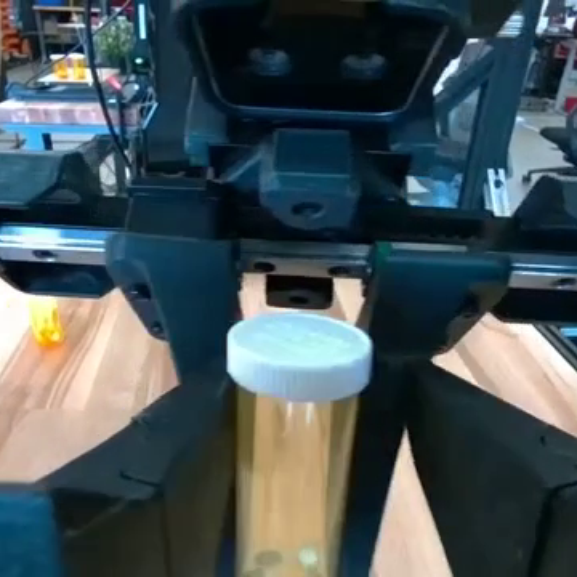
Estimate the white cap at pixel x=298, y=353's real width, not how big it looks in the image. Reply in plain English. In reality, the white cap at pixel x=298, y=353 is 2.5 cm wide.
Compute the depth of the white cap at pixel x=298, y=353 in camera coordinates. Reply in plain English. From the viewpoint of this photo, the white cap at pixel x=298, y=353 is 9.0 cm away.
